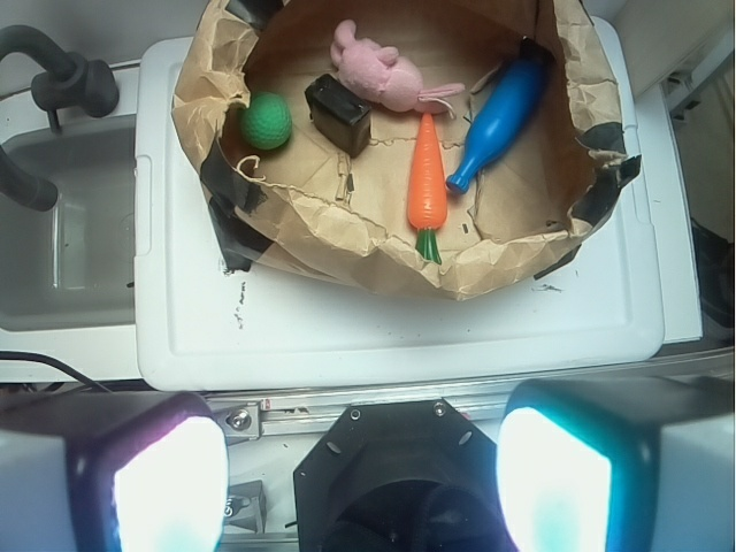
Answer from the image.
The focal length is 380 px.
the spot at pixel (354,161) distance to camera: 30cm
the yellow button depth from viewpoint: not in view
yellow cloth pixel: not in the image
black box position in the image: (339,113)
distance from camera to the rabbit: 27cm
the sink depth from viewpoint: 37cm
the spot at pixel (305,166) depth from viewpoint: 30cm
